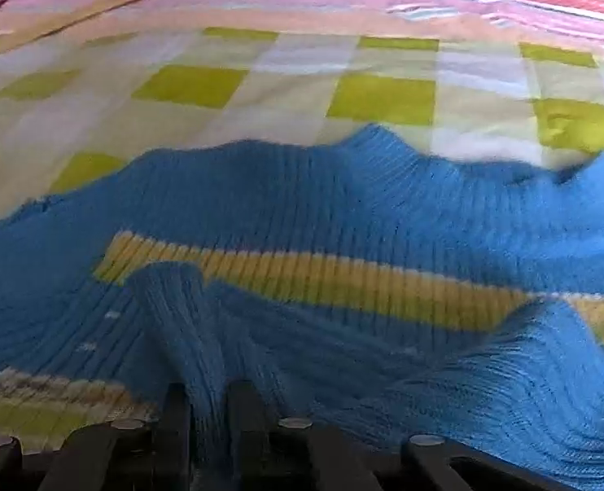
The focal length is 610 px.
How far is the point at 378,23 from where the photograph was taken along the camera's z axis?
42.7 centimetres

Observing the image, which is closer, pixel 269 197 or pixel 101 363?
pixel 101 363

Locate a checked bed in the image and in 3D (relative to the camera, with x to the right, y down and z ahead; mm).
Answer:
[373,94], at (40, -82, 327)

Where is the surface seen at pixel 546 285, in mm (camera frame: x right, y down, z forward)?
(90, 14, 210)

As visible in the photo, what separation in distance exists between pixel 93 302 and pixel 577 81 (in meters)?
0.313

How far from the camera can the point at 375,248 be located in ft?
0.733

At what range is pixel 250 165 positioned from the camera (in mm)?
249

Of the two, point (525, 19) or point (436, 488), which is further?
point (525, 19)

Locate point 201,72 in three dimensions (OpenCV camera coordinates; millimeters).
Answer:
(-60, -106, 358)

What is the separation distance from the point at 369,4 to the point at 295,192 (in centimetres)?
28.5

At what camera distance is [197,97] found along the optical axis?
329 millimetres

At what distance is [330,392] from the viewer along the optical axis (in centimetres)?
15.3

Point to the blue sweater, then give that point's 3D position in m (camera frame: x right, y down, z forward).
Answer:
(373, 240), at (0.027, -0.002, 0.226)

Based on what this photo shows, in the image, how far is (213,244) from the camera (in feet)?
0.727

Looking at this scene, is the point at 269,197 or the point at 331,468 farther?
the point at 269,197

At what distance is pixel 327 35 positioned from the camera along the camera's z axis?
1.337ft

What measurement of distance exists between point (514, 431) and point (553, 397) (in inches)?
0.58

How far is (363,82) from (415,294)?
17.1 centimetres

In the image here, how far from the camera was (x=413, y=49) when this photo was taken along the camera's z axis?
0.382m
